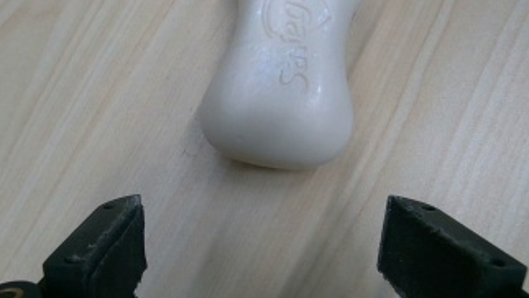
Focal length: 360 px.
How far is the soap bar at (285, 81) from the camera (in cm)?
11.7
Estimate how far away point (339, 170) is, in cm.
13.5
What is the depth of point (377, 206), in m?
0.130
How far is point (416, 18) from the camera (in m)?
0.143
